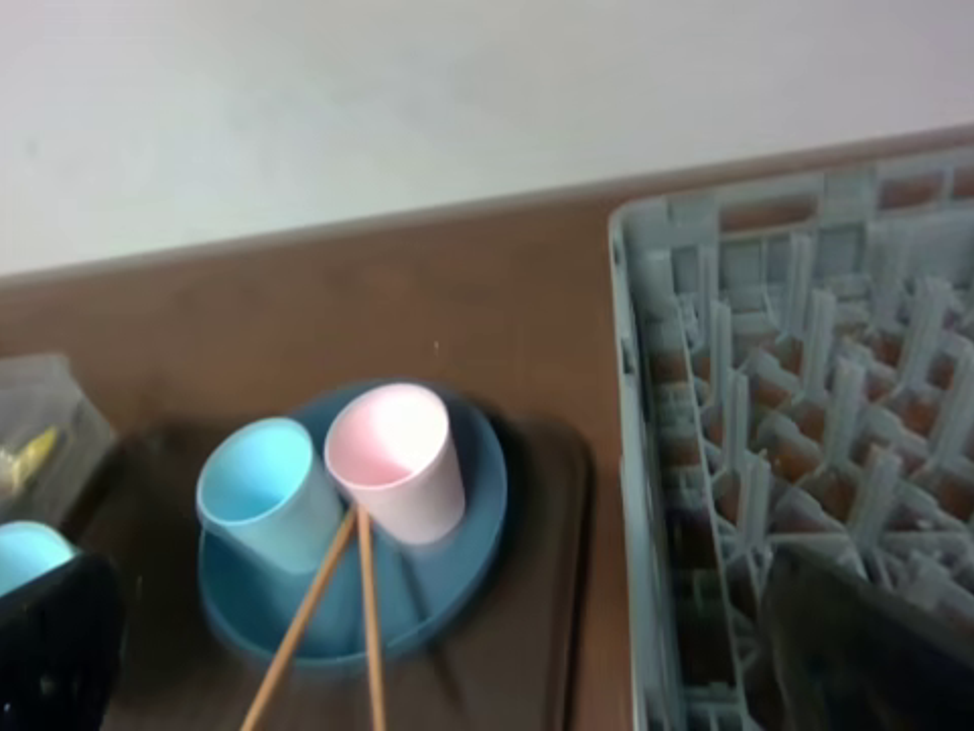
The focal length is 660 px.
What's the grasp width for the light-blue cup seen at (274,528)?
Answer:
about 9.1 cm
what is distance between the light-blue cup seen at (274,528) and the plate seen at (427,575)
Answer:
about 9.9 cm
